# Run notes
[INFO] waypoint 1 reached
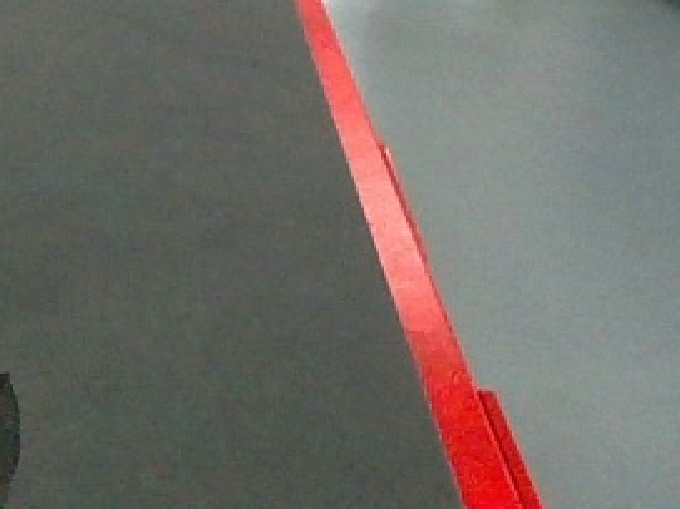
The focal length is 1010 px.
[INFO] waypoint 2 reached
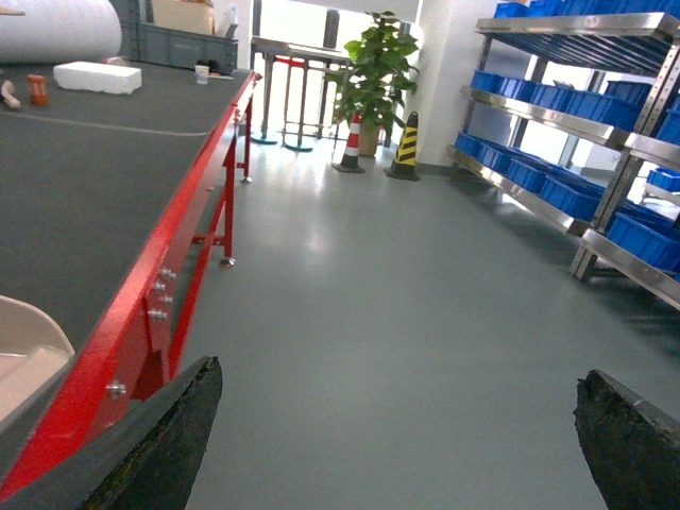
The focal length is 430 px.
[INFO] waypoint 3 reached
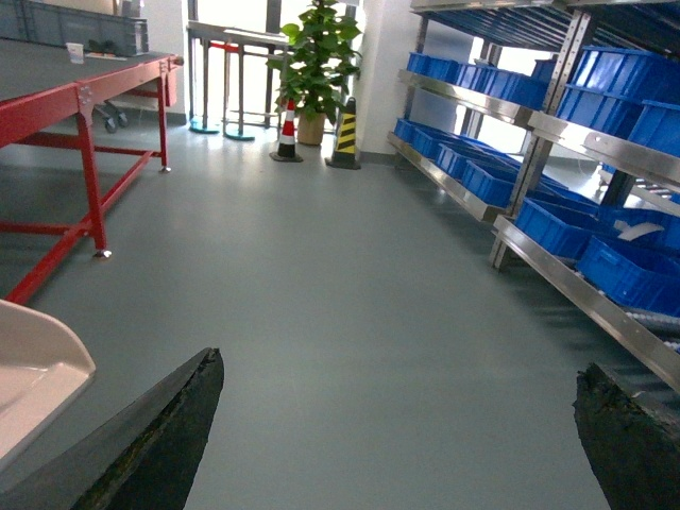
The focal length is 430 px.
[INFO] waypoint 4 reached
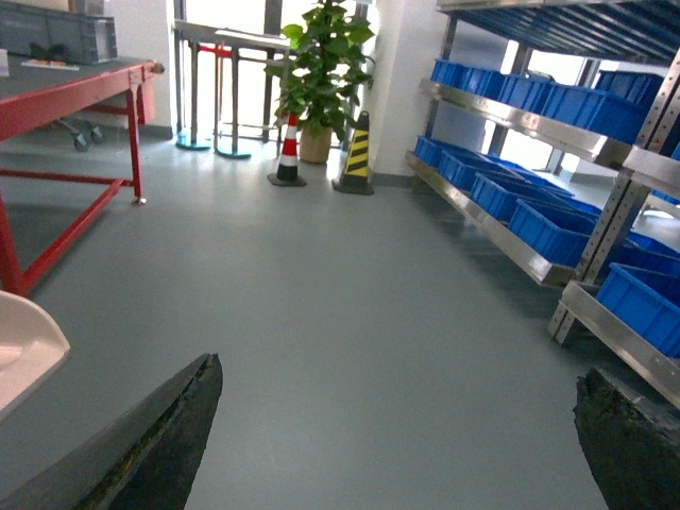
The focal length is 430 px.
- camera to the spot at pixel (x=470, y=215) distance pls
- 98.4 inches
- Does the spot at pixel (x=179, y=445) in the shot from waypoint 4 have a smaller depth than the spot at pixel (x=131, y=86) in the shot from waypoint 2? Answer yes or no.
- Yes
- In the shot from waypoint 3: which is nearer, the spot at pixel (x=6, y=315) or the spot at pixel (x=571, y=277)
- The spot at pixel (x=6, y=315)
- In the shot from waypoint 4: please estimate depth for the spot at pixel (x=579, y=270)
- 73.0 inches
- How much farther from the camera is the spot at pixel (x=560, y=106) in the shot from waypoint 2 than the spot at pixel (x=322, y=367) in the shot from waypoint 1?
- 90.5 inches
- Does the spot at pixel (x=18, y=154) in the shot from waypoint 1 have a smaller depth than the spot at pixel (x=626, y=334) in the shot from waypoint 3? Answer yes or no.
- Yes
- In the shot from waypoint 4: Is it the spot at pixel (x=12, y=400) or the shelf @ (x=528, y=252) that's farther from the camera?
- The shelf @ (x=528, y=252)
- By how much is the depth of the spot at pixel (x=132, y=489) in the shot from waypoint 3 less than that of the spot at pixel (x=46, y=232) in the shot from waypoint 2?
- 22.9 inches
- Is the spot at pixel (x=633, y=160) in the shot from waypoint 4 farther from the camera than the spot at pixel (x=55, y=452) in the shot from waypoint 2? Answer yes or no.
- Yes
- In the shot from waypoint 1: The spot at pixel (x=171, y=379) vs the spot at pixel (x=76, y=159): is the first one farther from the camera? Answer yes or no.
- No
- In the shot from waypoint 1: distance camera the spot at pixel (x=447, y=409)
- 19.7 inches
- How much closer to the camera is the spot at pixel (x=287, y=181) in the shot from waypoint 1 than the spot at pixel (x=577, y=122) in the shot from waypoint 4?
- 42.0 inches
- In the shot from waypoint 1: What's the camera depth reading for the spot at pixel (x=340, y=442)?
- 18.5 inches
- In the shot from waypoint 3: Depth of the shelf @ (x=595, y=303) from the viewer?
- 66.1 inches
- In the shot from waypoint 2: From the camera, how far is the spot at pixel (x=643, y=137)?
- 86.5 inches
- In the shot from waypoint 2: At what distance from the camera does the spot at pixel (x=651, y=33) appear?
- 85.1 inches
